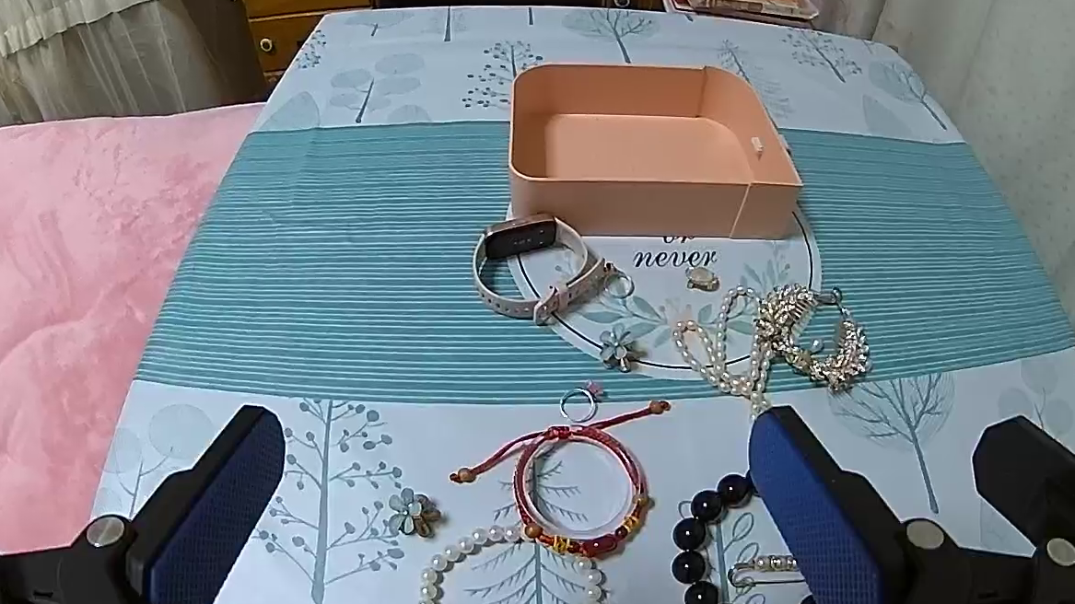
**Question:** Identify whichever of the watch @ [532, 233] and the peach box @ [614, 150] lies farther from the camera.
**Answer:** The peach box.

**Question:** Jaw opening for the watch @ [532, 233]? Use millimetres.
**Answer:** 64 mm.

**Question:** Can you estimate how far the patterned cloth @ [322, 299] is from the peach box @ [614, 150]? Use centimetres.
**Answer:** 23 cm.

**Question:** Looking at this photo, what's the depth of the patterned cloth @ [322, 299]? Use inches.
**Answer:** 13 in.

